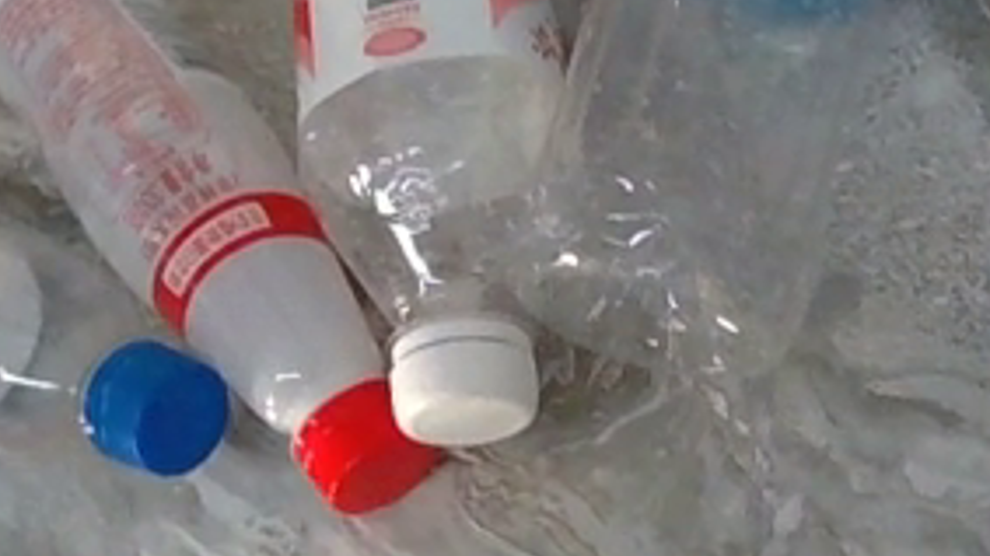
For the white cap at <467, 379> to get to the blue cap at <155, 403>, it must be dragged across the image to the left.
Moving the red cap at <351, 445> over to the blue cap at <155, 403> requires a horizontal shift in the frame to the left.
